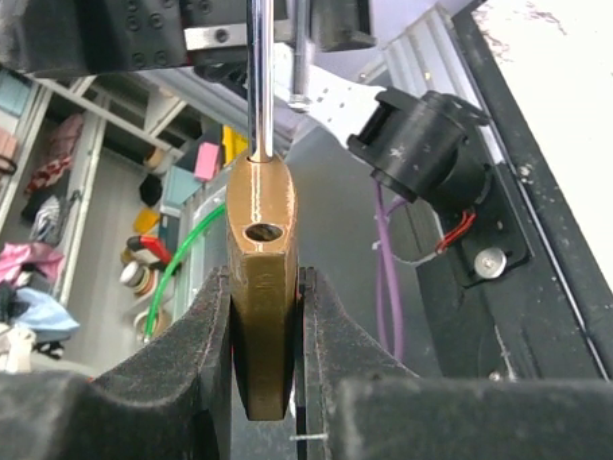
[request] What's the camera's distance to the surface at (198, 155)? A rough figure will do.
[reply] about 2.7 m
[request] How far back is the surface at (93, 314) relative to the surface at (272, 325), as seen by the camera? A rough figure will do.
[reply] about 2.3 m
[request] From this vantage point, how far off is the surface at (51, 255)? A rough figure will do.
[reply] about 2.0 m
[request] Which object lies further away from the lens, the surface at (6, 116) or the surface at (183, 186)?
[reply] the surface at (183, 186)
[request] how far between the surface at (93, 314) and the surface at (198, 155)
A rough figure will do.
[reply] about 0.9 m
